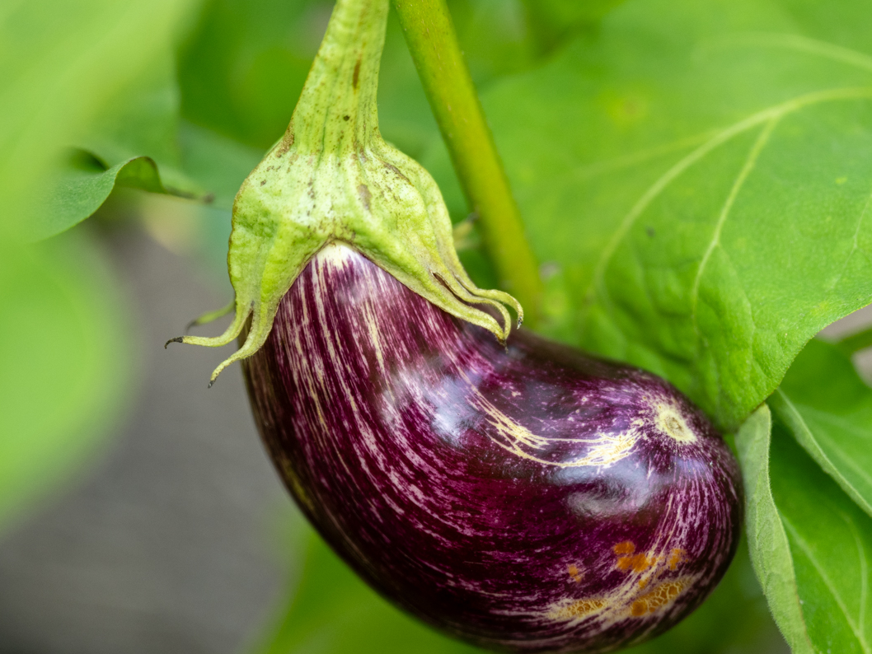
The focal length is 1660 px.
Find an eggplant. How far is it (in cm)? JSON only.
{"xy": [491, 467], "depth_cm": 33.5}
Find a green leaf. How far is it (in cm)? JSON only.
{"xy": [757, 151], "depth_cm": 39.0}
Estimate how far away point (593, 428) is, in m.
0.34
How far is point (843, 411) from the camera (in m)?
0.39
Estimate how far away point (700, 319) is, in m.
0.37
